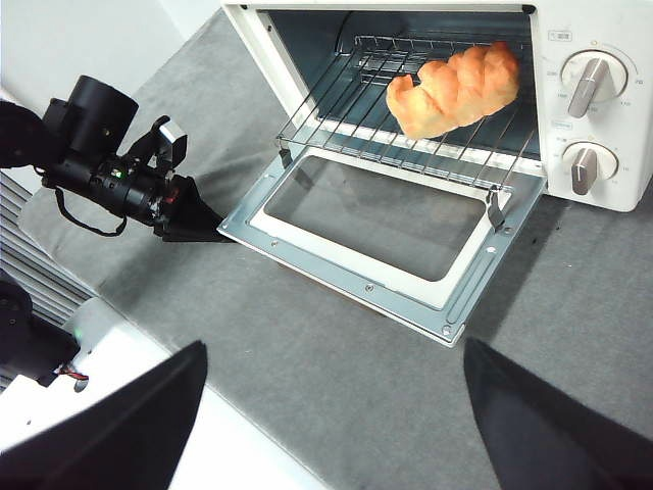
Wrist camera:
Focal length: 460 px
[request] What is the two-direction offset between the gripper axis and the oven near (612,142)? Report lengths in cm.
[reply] Go 18.3 centimeters to the right and 2.4 centimeters up.
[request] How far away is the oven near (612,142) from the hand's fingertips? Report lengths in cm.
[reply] 27.6 centimeters, roughly.
